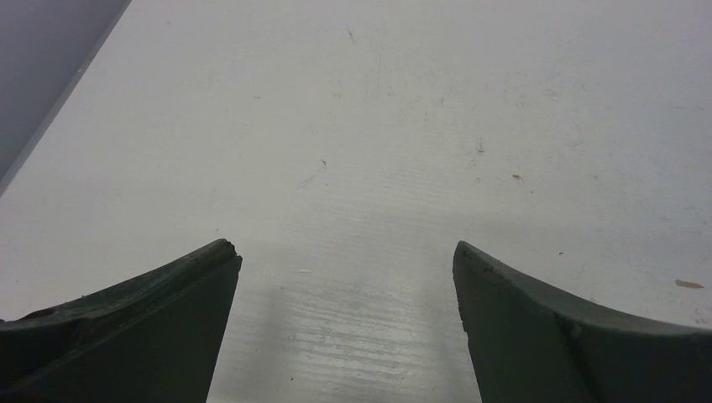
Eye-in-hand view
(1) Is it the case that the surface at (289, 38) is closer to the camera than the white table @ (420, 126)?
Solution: No.
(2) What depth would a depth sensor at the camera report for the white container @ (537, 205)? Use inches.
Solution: Not in the image.
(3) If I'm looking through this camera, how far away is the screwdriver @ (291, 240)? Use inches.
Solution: Can't see any screwdriver.
